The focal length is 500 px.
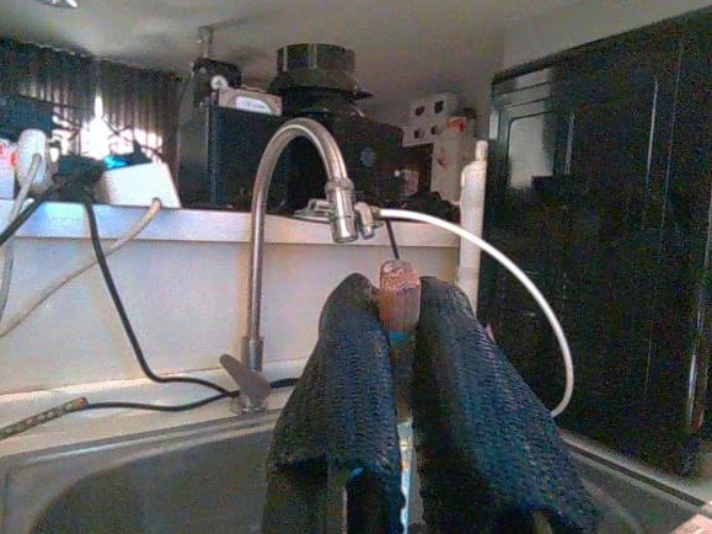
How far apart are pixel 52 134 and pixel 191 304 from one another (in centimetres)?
23.2

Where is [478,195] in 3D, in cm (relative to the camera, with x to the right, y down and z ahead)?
(17.0, -9.9, 69.2)

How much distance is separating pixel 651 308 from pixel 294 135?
39.5 cm

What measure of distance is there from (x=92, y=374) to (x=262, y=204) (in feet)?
0.868

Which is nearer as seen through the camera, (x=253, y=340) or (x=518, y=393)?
(x=518, y=393)

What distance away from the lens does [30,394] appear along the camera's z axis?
0.509 metres

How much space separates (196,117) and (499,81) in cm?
42.1

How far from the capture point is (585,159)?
554 mm

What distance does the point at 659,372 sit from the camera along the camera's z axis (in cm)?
49.4

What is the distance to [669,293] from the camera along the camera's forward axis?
1.592ft

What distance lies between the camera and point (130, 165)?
50.1cm

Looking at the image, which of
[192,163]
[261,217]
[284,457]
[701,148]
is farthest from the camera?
[192,163]

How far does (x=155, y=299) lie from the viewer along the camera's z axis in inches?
22.36

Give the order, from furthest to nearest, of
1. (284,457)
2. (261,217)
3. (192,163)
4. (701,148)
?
(192,163) → (261,217) → (701,148) → (284,457)

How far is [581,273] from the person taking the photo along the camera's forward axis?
0.561 m

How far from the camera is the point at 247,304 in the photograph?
0.576m

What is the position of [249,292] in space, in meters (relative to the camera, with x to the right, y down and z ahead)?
(-0.124, 0.030, 0.575)

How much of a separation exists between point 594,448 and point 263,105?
1.997 feet

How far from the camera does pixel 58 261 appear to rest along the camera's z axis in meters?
0.499

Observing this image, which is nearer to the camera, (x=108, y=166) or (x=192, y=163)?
(x=108, y=166)

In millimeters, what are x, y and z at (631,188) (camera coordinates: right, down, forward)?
(283, -80, 512)

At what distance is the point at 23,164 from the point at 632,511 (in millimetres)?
651
